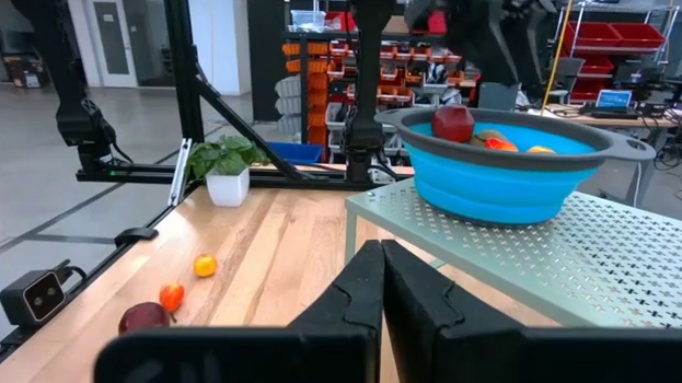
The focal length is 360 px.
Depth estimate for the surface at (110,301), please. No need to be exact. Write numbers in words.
Forty-four centimetres.
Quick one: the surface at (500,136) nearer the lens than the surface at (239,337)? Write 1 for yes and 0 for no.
0
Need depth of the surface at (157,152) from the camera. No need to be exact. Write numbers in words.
Three hundred thirty-six centimetres.
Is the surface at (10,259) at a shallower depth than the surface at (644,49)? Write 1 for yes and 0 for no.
1
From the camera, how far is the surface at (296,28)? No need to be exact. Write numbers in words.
Two hundred fifty-five centimetres.
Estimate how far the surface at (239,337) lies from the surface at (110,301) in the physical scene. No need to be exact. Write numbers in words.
Fifty-one centimetres.
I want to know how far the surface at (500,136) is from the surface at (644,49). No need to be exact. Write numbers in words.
Five hundred thirty-two centimetres.
